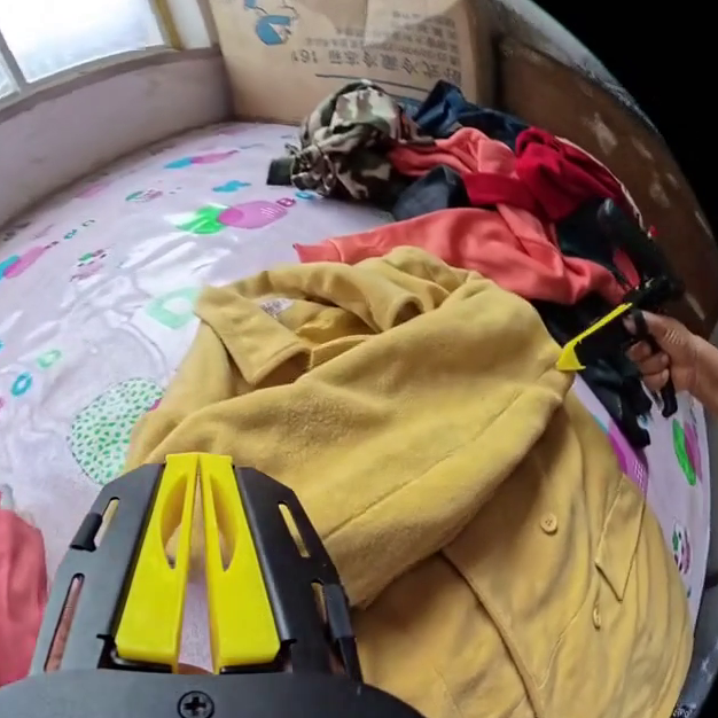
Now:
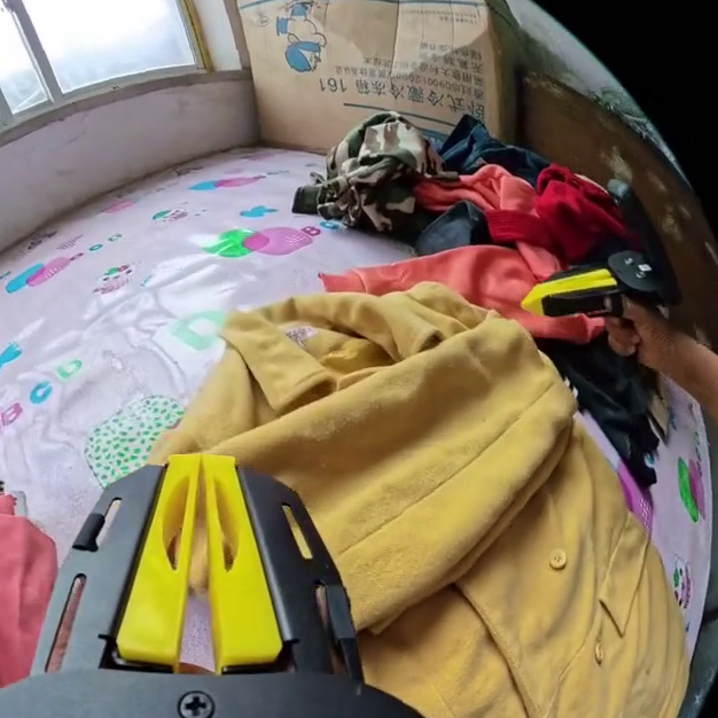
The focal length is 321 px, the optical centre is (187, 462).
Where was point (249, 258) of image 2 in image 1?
[224, 233]
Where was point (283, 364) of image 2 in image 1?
[258, 337]
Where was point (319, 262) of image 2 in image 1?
[295, 233]
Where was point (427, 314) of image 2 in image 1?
[403, 280]
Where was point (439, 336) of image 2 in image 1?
[417, 303]
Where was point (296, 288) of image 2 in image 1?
[271, 261]
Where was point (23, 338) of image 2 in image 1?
[2, 332]
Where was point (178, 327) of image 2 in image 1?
[154, 307]
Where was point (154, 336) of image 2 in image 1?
[132, 318]
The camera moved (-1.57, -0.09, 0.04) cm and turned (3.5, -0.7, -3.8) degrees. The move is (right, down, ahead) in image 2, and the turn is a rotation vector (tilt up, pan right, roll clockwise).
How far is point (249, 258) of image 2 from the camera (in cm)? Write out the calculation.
Match in image 1: (224, 233)
Lens distortion: too large to triangulate
Estimated depth ≈ 52.5 cm
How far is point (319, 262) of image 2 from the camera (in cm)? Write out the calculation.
Match in image 1: (295, 233)
Lens distortion: too large to triangulate
Estimated depth ≈ 47.9 cm
